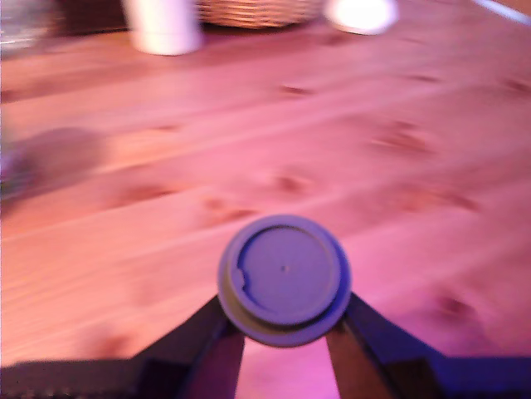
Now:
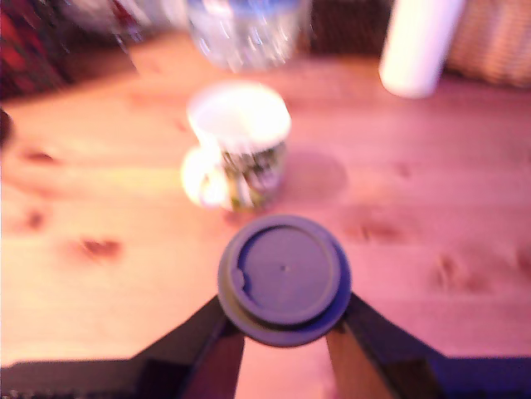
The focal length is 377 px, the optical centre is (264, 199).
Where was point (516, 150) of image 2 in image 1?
[275, 83]
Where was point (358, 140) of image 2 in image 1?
[122, 104]
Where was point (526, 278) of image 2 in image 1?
[287, 192]
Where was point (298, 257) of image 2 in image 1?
moved
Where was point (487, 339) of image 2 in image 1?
hidden
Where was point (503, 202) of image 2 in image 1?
[265, 131]
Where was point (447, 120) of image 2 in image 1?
[212, 70]
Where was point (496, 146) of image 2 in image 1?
[257, 84]
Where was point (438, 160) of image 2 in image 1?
[205, 108]
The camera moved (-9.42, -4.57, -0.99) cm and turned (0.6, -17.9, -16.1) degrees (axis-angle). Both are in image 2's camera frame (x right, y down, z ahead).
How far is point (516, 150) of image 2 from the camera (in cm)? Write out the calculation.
In image 1: (275, 83)
Lens distortion: small
Without the rotation = (275, 83) rotated by (-0.6, 17.9, 16.1) degrees = (431, 104)
Parallax in x = 431 - 516 = -85 px
Pixels from centre = 431 - 264 = 167 px
Depth = (focal length * move right - pixels from centre * move ahead) / parallax = (377 * (-9.42) - 167 * (-0.99)) / (-85) = (-3551.34 - (-165.33)) / (-85) = -3386.01 / (-85) = 39.8 cm
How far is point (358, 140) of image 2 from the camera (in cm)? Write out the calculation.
In image 1: (122, 104)
Lens distortion: small
Without the rotation = (122, 104) rotated by (-0.6, 17.9, 16.1) degrees = (274, 95)
Parallax in x = 274 - 358 = -84 px
Pixels from centre = 274 - 264 = 10 px
Depth = (focal length * move right - pixels from centre * move ahead) / parallax = (377 * (-9.42) - 10 * (-0.99)) / (-84) = (-3551.34 - (-9.9)) / (-84) = -3541.44 / (-84) = 42.2 cm
